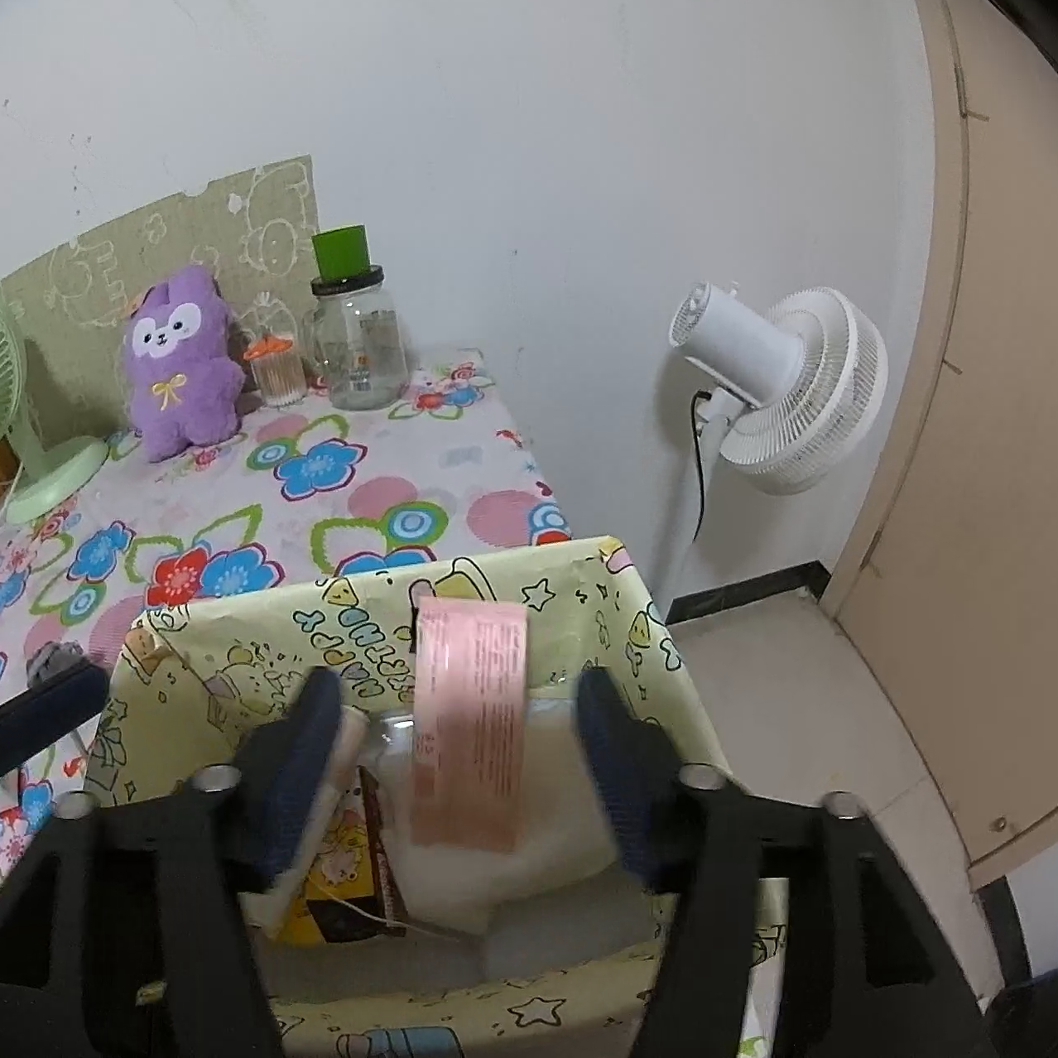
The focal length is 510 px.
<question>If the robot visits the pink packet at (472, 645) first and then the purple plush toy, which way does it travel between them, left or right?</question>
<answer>left</answer>
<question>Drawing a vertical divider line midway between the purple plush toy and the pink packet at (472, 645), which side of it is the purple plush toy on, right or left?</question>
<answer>left</answer>
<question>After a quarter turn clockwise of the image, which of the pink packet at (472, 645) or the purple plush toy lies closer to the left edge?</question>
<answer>the pink packet</answer>
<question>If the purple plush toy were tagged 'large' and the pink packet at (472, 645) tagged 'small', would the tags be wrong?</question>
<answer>no</answer>
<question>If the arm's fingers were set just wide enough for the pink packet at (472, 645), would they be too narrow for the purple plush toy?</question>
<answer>yes</answer>
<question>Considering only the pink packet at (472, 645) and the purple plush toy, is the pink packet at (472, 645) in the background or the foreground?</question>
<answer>the foreground</answer>
